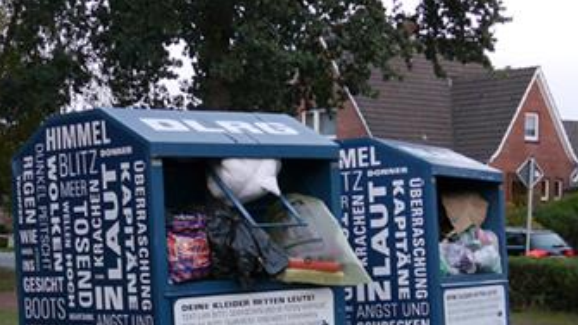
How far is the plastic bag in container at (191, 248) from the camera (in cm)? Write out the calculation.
Opposite edges: (184, 212), (192, 281)
Actual size ≈ 32.6 cm
Size in the image = √((192 − 184)² + (281 − 212)²) = 69 px
Focal length ≈ 1380 px
Depth = focal length × actual size / size in the image = 1380 × 32.6 / 69 = 652.0 cm
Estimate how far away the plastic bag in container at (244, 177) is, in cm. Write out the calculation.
Opposite edges: (208, 181), (277, 181)
Actual size ≈ 34.5 cm
Size in the image = 277 − 208 = 69 px
Depth = focal length × actual size / size in the image = 1380 × 34.5 / 69 = 690.0 cm
